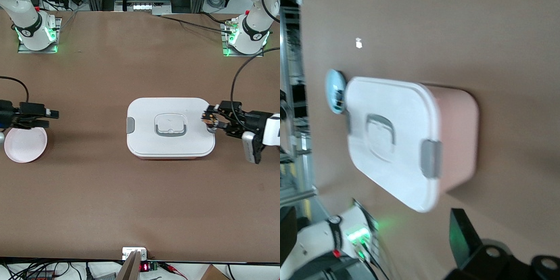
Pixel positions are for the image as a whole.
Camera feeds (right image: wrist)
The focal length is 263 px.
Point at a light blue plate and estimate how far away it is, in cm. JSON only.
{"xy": [334, 90], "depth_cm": 107.3}
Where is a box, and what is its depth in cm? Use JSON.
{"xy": [407, 152], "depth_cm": 46.8}
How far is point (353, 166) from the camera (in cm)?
106.7
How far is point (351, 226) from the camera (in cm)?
99.2
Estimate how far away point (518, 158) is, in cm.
45.4
